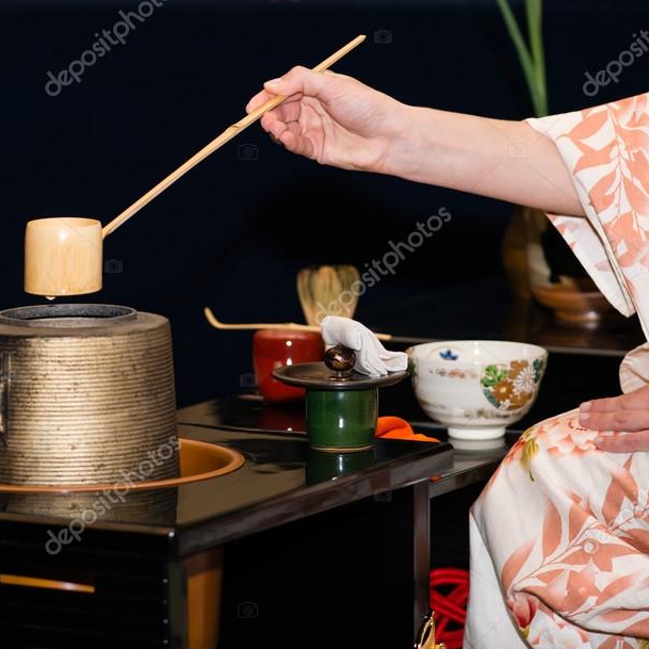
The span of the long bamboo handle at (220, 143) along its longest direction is 0.25 m.
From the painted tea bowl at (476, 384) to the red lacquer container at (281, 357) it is 0.20 m.
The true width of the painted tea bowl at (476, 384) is 0.12 m.
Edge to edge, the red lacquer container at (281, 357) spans 0.07 m.
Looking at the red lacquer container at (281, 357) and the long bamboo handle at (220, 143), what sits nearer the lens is the long bamboo handle.
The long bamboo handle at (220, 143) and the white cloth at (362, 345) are 0.22 m apart.
